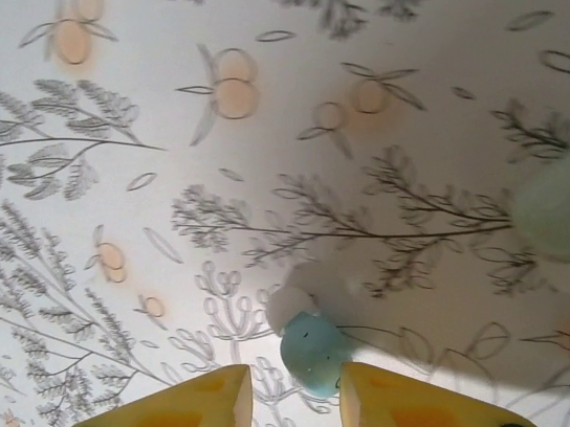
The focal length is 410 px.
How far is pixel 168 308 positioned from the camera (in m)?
0.12

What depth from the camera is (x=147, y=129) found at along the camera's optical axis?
105 millimetres

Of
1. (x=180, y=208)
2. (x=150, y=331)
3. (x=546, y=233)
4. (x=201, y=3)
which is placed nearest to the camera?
(x=546, y=233)

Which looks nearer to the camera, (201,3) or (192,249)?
(201,3)

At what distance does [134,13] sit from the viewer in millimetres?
95

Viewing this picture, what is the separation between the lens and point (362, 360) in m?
0.10

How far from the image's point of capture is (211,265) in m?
0.11

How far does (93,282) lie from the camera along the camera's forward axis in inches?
5.23

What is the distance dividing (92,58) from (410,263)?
0.09m

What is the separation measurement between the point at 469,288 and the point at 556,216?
0.03m

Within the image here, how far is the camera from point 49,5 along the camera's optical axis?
0.10 metres

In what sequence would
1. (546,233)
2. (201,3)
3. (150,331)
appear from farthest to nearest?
(150,331)
(201,3)
(546,233)

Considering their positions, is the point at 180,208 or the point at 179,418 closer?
the point at 179,418

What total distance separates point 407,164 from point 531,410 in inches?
2.47

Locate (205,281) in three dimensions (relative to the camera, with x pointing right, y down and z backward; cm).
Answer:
(-2.2, 1.9, -11.4)

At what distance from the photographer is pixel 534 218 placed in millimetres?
66

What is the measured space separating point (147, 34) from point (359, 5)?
5.0 cm

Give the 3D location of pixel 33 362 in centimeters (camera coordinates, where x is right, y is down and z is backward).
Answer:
(-10.3, 6.1, -16.5)

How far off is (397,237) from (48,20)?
0.334 ft

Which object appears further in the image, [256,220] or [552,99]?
[256,220]

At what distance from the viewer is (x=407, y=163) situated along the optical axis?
82 millimetres

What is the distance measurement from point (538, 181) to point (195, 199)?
76 mm

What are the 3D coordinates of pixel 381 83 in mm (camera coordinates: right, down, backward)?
(19, -25, -79)
